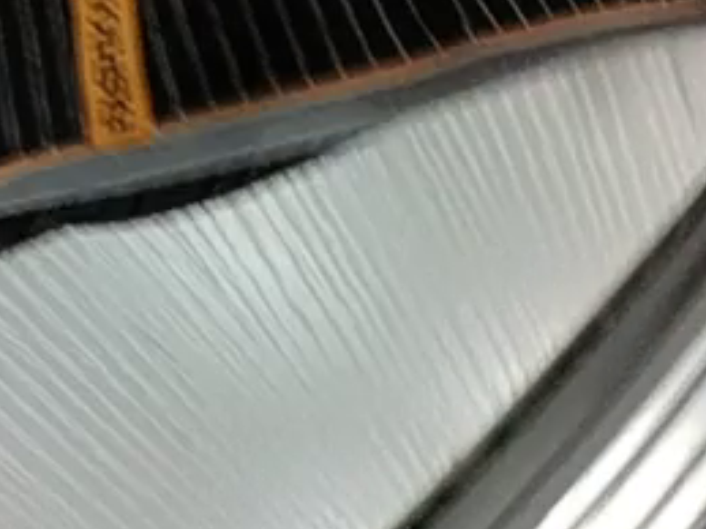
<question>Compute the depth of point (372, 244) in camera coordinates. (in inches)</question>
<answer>Looks like 7.5 in.</answer>
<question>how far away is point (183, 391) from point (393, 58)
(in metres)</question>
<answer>Looks like 0.074 m.</answer>
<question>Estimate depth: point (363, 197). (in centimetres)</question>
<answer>The camera is 18.6 cm from point (363, 197).</answer>
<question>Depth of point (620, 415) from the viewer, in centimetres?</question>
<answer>That's 25.2 cm.</answer>
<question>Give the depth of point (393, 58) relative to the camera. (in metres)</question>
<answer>Looks like 0.152 m.</answer>
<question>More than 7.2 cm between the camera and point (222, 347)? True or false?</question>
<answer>true</answer>
